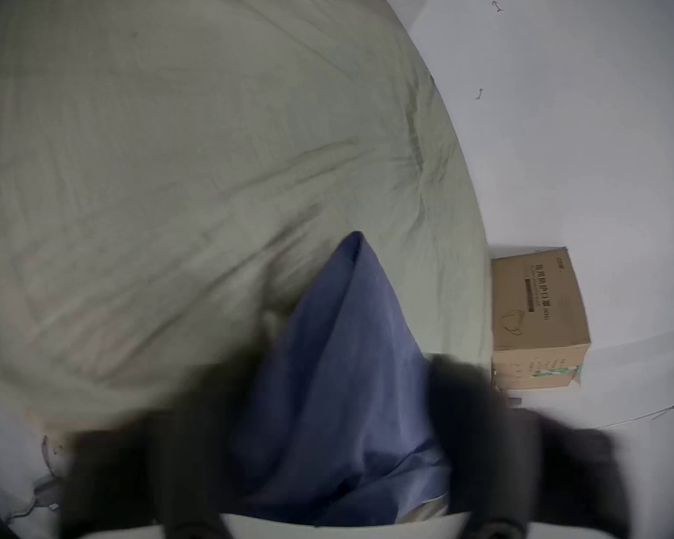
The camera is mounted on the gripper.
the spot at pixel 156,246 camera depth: 7.2 cm
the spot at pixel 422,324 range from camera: 24.8 cm
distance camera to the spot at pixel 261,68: 10.9 cm
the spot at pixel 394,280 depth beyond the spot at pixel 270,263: 9.4 cm
